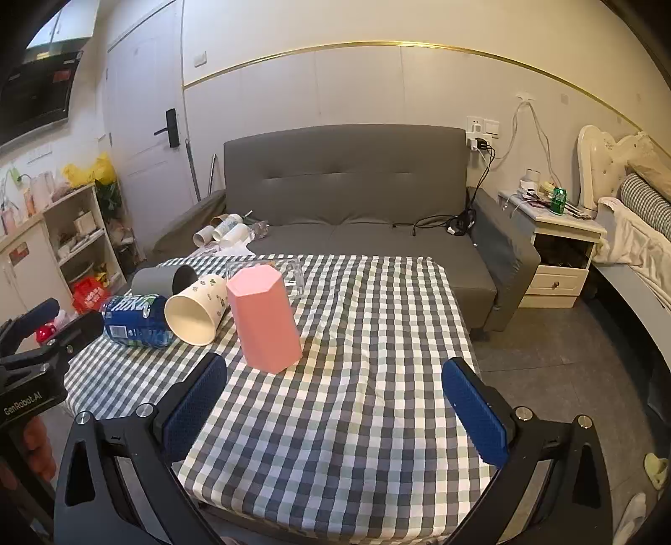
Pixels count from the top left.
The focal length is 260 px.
If the picture were mirrored vertically, on which side of the blue bottle located at 134,320 would the nightstand located at 553,251 show up, right or left? right
Of the two sideways gaps around the grey cup located at 161,281, is the gap to the left border the larger one? no
If the robot clears objects from left to right in the image, which does it pick first, the pink hexagonal cup located at 266,318 or the nightstand located at 553,251? the pink hexagonal cup
If you packed items into a bag while scanning the picture left to right, would the pink hexagonal cup located at 266,318 go in after the blue bottle located at 134,320? yes
